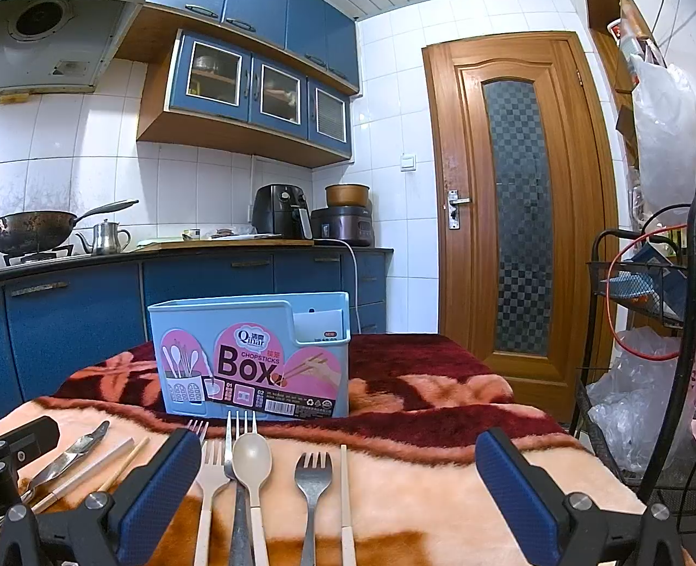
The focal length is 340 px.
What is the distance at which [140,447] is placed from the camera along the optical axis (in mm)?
204

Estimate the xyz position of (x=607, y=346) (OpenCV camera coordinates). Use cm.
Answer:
(113.4, 22.3, 111.0)

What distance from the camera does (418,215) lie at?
64.76 inches

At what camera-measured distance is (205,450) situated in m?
0.208

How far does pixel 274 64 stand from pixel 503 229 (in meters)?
1.294

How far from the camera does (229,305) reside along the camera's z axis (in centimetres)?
26.7

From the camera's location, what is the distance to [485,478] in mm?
90

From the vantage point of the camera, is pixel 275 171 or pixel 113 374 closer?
pixel 113 374

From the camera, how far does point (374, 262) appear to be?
5.432 feet

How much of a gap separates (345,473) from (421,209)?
156.9 cm

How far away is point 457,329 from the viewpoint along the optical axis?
1470 millimetres

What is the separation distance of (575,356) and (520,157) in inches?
35.76

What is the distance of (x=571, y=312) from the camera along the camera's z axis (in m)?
1.211

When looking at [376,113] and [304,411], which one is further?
[376,113]

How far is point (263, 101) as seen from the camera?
4.248ft

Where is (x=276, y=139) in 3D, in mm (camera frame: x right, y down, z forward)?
(-321, -679, 1429)

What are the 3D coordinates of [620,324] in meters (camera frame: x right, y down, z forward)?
(1.171, 0.117, 1.071)

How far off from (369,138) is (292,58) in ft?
2.081

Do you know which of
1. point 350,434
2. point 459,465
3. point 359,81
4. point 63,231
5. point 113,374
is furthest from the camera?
point 359,81

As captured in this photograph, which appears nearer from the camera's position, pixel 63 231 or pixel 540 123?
pixel 63 231

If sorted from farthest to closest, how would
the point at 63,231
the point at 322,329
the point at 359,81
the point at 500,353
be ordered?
the point at 359,81 > the point at 500,353 > the point at 63,231 > the point at 322,329

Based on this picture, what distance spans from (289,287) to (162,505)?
113.8 centimetres

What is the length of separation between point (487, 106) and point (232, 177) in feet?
4.163
